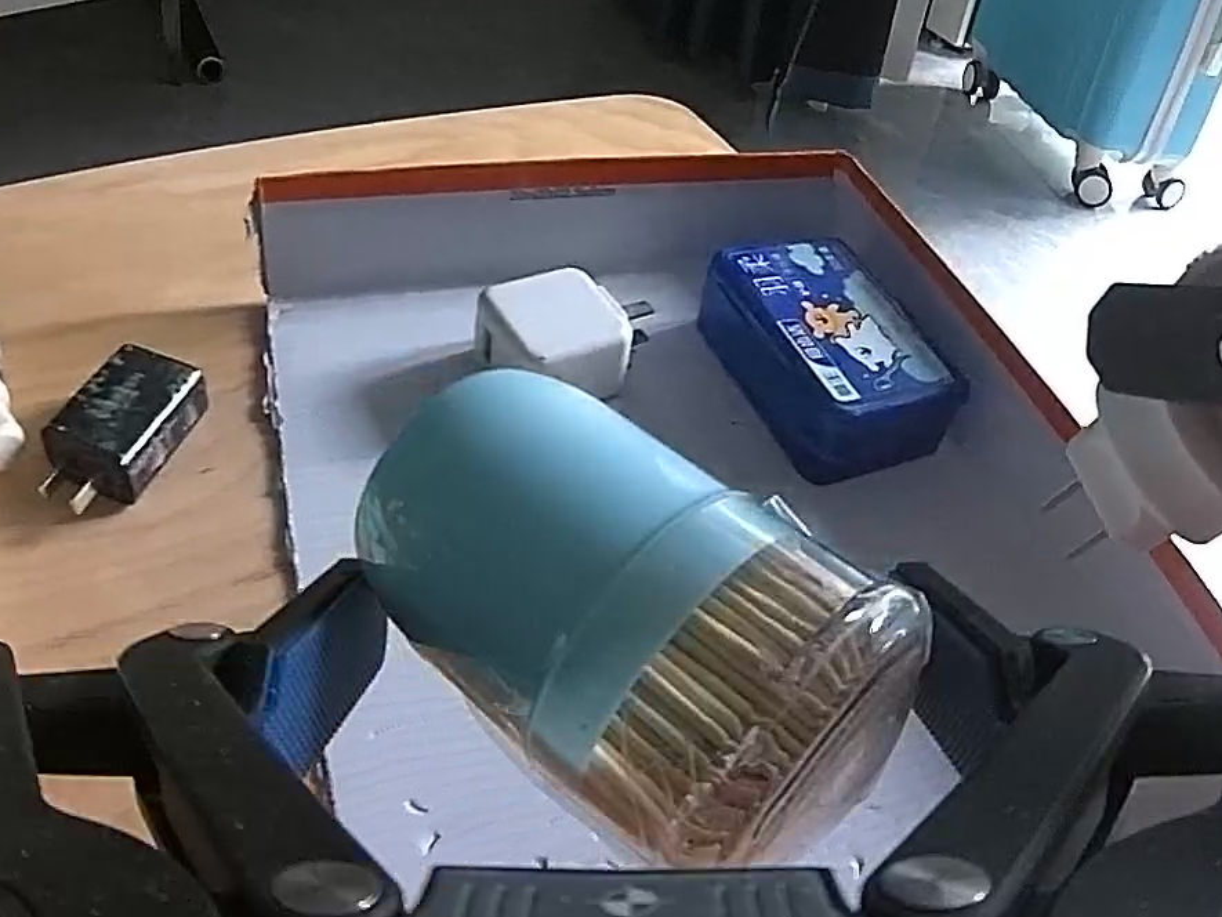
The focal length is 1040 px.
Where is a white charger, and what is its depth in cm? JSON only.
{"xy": [559, 332], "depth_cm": 29.7}
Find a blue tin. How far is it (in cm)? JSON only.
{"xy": [830, 354], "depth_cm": 30.5}
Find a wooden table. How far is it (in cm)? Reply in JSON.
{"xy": [115, 214], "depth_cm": 35.8}
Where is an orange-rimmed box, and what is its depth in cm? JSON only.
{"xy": [964, 312], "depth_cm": 31.7}
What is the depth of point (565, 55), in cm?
133.9
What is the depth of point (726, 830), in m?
0.10
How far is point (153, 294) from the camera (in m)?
0.33
